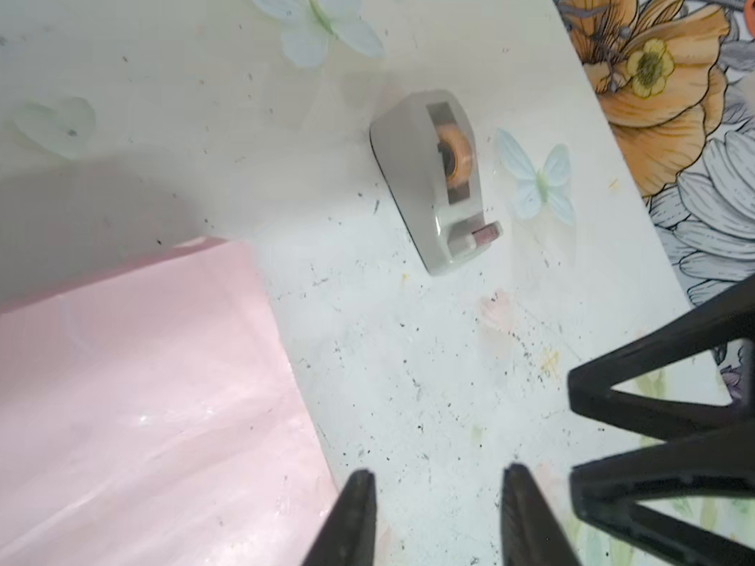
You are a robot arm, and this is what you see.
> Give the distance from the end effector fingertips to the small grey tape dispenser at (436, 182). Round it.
10in
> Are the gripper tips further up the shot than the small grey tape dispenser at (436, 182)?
no
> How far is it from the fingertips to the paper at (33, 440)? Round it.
5in
